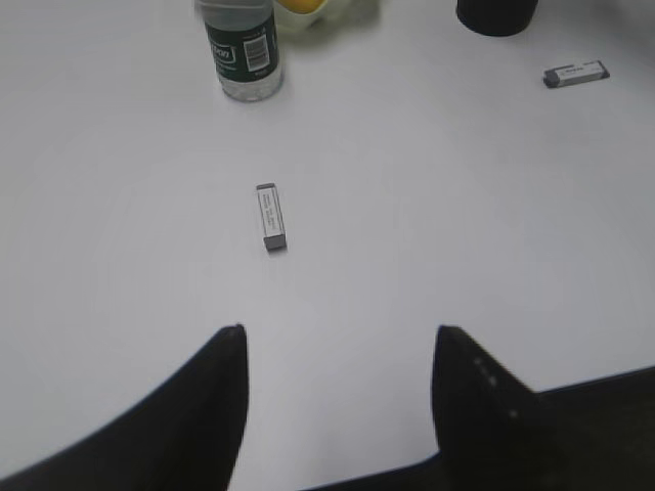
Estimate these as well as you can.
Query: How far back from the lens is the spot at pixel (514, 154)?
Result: About 16.3 in.
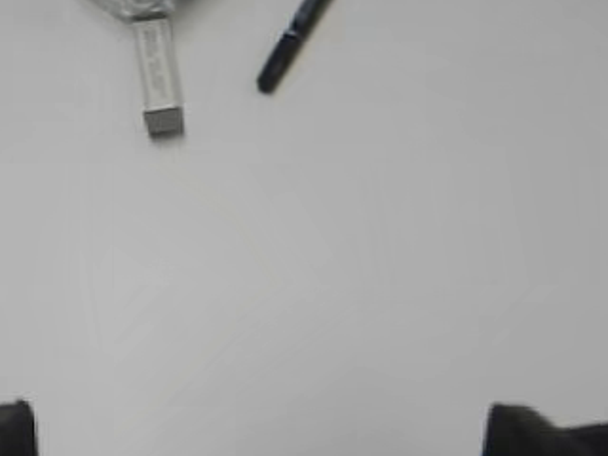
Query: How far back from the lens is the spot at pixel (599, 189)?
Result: About 14.5 in.
